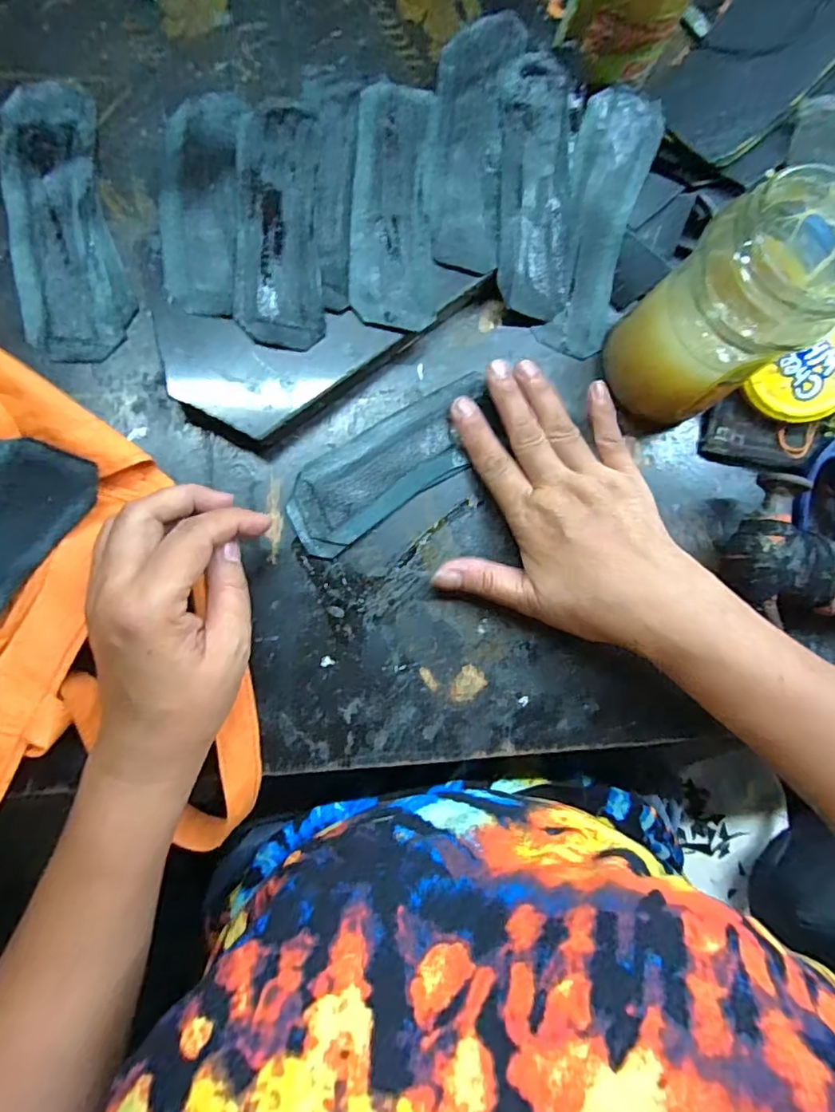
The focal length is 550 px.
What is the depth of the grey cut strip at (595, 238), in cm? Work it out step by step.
Edges: (631, 89), (556, 350)
Real size ~ 17.1 cm
Size in the image = sqrt((631 - 556)**2 + (350 - 89)**2) = 272 px
Distance = focal length * real size / size in the image = 550 * 17.1 / 272 = 34.6 cm
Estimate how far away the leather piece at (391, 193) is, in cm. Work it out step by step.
Edges: (391, 83), (391, 328)
Real size ~ 14.3 cm
Size in the image = 328 - 83 = 245 px
Distance = focal length * real size / size in the image = 550 * 14.3 / 245 = 32.1 cm
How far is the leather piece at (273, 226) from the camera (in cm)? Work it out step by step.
Edges: (281, 103), (281, 349)
Real size ~ 14.1 cm
Size in the image = 349 - 103 = 246 px
Distance = focal length * real size / size in the image = 550 * 14.1 / 246 = 31.5 cm
